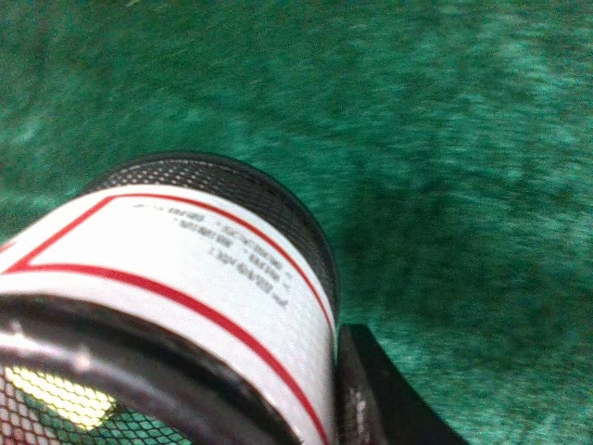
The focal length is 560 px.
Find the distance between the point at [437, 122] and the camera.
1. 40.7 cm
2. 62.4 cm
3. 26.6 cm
3. 26.6 cm
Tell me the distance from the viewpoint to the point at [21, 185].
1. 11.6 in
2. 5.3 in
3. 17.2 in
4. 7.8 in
1. 11.6 in
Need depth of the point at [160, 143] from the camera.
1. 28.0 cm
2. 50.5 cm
1. 28.0 cm
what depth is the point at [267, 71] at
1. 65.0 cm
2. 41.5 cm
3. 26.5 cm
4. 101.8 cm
3. 26.5 cm
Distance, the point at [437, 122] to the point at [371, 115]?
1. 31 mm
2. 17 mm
1. 31 mm
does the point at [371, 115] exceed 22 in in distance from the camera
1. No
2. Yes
1. No
